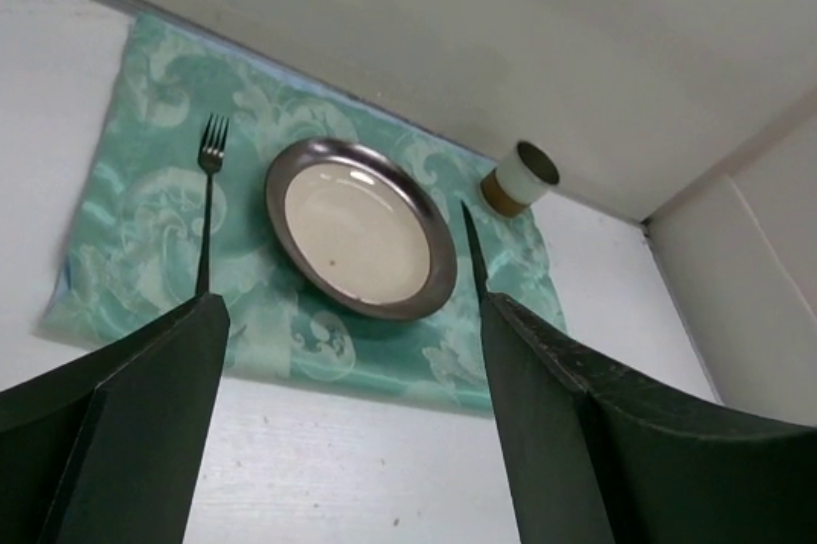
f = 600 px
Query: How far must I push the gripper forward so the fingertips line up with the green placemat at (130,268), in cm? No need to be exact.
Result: 19
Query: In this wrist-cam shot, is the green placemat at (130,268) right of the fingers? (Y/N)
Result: N
